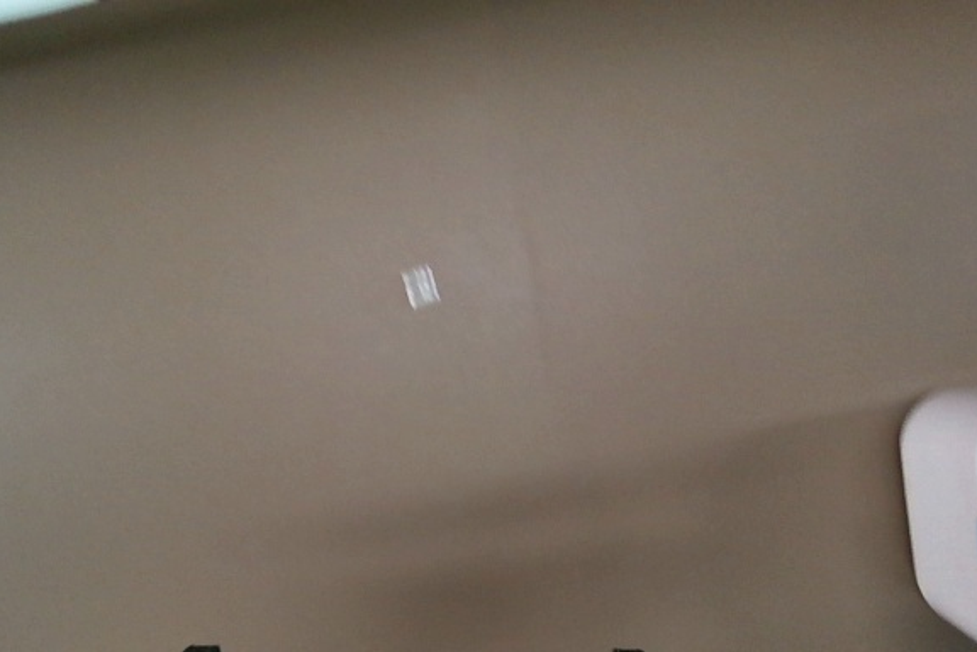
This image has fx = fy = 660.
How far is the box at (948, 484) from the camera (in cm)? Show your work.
Actual span ≈ 16.3 cm
Edges: (948, 391), (948, 620)
Span in pixels = 620 − 391 = 229 px
Depth = focal length × actual span / span in pixels = 660 × 16.3 / 229 = 47.0 cm
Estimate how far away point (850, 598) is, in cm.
49.4
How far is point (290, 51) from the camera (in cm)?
46.9
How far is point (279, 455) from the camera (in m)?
0.50
